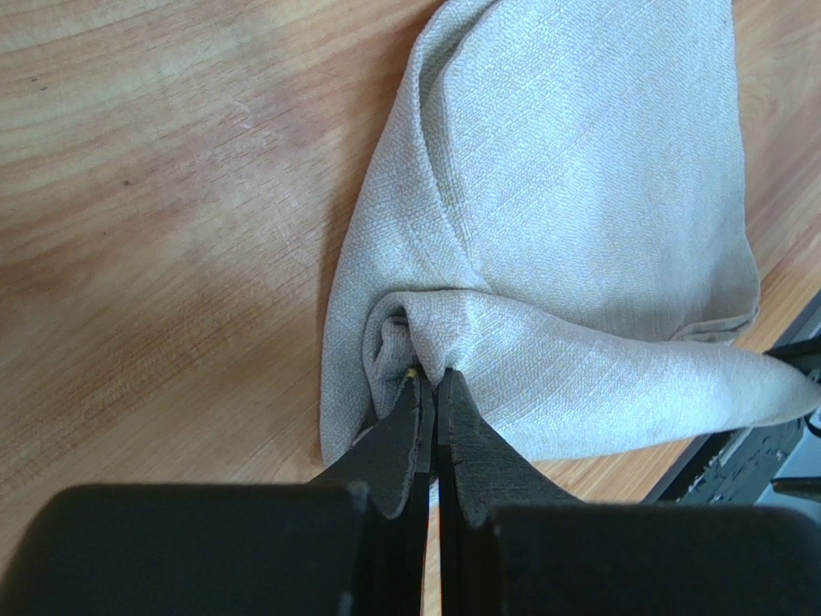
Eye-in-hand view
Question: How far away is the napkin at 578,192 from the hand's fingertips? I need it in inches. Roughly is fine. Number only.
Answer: 3

